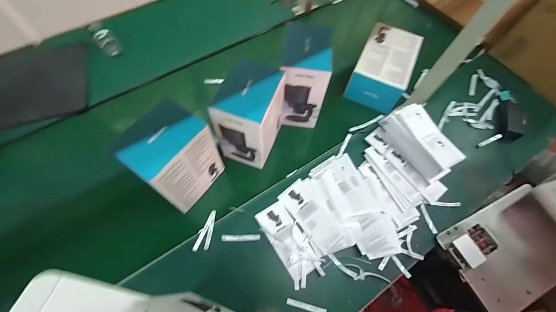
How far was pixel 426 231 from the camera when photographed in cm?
66.1

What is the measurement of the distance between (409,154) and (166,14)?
0.941 metres

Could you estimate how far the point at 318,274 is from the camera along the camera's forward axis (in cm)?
60.2

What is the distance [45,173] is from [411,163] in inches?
40.88

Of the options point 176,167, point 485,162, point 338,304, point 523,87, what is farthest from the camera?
point 523,87

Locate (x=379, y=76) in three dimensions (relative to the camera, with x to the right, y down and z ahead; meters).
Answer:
(0.285, -0.225, 0.737)

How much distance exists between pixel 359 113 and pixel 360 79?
46.2cm

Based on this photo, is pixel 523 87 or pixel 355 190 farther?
pixel 523 87

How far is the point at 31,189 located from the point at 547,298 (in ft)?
6.134

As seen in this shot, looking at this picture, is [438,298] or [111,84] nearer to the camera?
[438,298]

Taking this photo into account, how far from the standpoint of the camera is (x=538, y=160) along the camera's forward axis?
3.422 feet

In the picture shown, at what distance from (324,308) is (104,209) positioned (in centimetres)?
60.5

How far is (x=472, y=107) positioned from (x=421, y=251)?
0.510 metres

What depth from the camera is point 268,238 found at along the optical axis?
629 mm

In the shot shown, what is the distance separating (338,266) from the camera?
0.617 m

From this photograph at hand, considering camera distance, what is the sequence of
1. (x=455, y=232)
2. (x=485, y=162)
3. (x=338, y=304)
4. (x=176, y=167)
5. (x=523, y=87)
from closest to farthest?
(x=176, y=167)
(x=338, y=304)
(x=455, y=232)
(x=485, y=162)
(x=523, y=87)

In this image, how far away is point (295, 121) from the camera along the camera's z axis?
759mm

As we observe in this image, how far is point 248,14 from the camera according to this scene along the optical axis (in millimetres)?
1086

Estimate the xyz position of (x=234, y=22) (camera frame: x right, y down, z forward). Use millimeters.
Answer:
(-180, -556, 1088)

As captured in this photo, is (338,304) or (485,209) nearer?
(338,304)

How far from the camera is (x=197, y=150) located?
20.89 inches

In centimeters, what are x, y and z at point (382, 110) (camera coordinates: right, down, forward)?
(32.1, -14.0, 80.0)

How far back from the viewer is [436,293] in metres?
0.819
